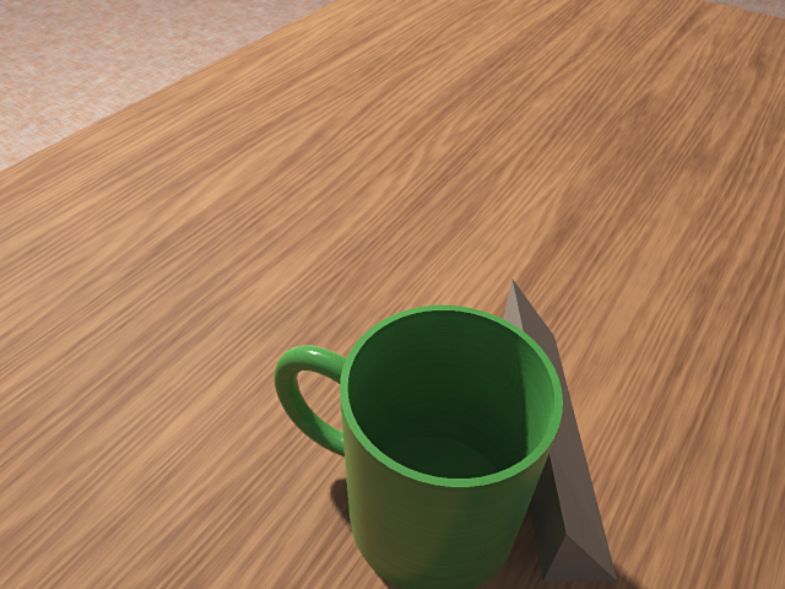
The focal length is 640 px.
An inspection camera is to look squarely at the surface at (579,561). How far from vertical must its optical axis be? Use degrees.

About 90°

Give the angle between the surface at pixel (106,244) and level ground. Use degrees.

About 0°

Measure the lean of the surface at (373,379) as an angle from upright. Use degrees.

About 0°

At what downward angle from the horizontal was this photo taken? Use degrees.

About 45°

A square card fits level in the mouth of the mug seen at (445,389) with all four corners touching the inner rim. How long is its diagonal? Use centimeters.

About 7.2 centimeters

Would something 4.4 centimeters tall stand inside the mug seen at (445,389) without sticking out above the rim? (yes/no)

Yes

